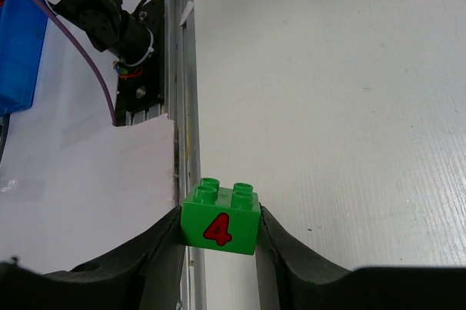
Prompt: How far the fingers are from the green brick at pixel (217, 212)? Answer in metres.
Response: About 0.028 metres.

